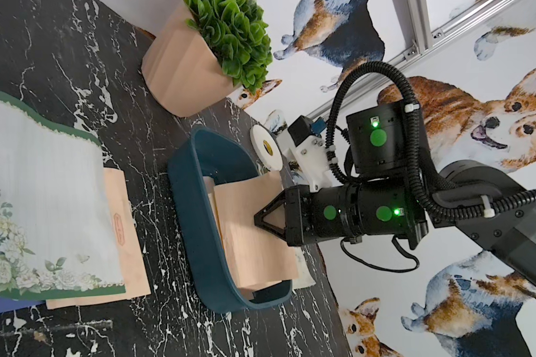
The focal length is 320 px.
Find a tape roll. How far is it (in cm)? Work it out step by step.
Pixel: (265, 145)
Edge pixels: (254, 125), (277, 170)
Apparent size = √((277 - 254)² + (170 - 125)²) = 51 px
Actual size ≈ 11.7 cm
Depth = focal length × actual size / apparent size = 320 × 11.7 / 51 = 73.4 cm
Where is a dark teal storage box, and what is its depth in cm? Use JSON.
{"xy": [214, 157], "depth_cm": 50.6}
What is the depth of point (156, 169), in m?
0.43
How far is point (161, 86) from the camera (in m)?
0.47
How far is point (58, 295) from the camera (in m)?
0.26
